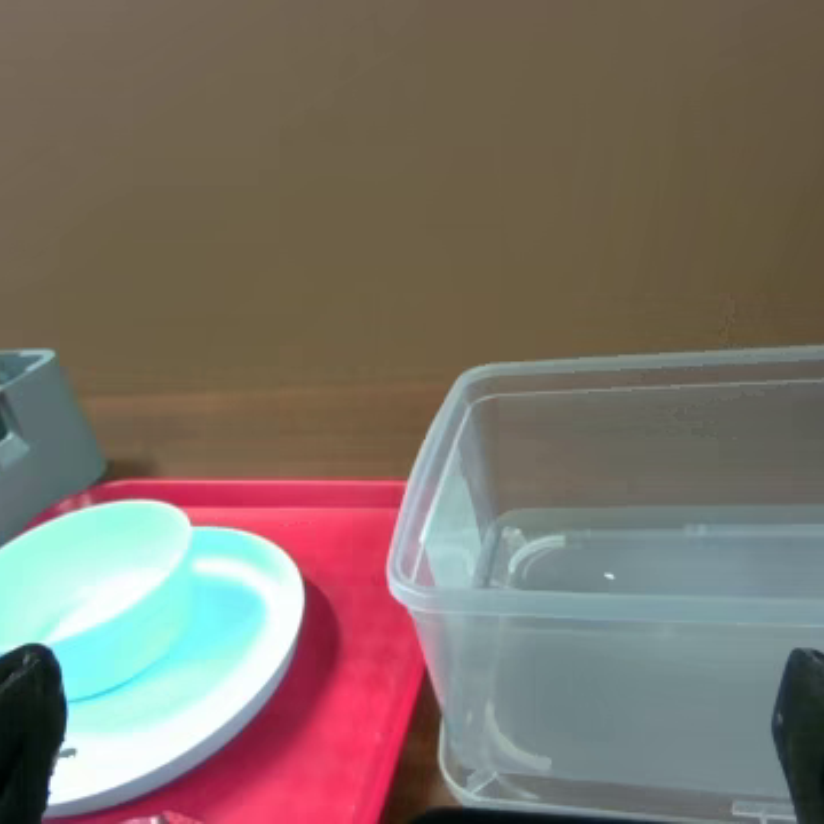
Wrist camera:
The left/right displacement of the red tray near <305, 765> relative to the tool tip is 47 millimetres to the left.
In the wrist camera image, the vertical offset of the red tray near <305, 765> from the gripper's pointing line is 186 millimetres down.
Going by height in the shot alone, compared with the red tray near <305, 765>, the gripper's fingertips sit higher.
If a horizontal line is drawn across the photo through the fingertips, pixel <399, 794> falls below it.
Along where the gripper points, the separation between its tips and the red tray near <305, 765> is 142 millimetres.
